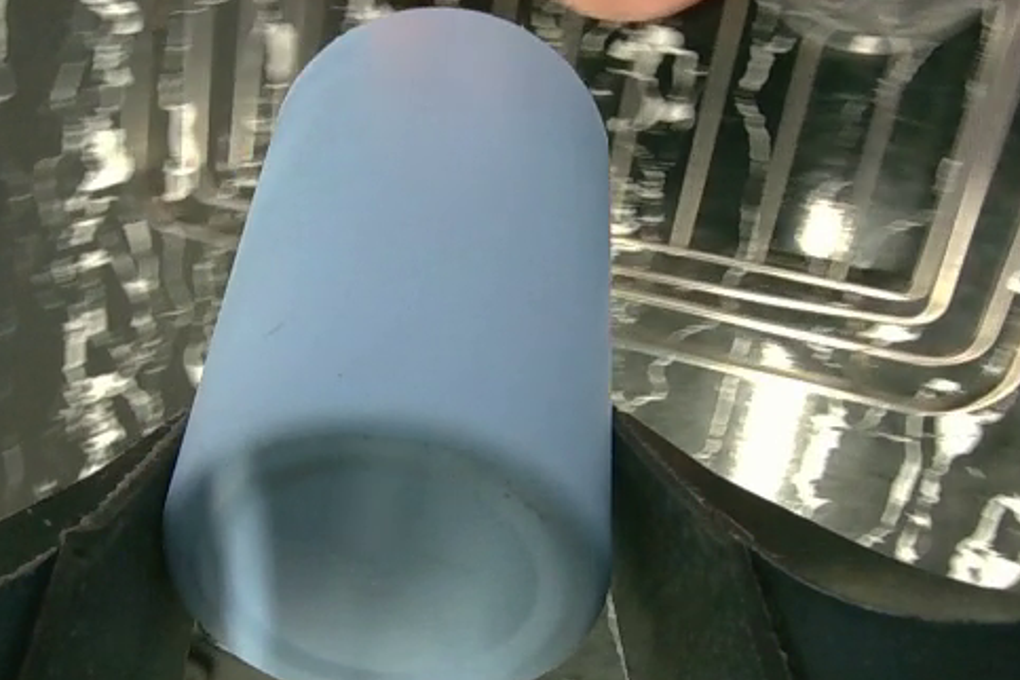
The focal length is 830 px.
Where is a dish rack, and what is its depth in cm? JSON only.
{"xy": [850, 218], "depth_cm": 33.2}
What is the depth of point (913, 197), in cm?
32.1
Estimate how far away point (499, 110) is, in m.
0.147
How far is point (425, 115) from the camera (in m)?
0.145
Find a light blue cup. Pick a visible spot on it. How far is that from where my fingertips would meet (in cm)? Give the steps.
Where the fingertips would meet: pixel (403, 431), depth ~ 14.9 cm
Light blue cup: pixel (389, 535), depth ~ 10.3 cm
Forward = object depth - fingertip depth = 10.3 - 14.9 = -4.6 cm
Right of the fingertips ~ -0.1 cm
Down from the fingertips ~ 0.7 cm
Total distance = sqrt(forward**2 + right**2 + down**2) = sqrt((-4.6)**2 + (-0.1)**2 + 0.7**2) = 4.7 cm
